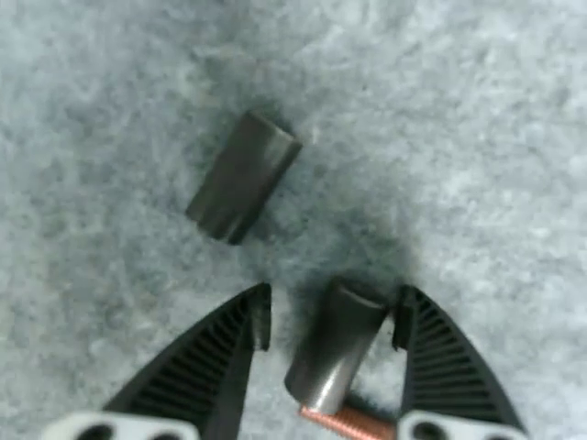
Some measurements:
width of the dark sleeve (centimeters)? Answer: 1.6
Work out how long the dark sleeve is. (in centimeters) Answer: 3.5
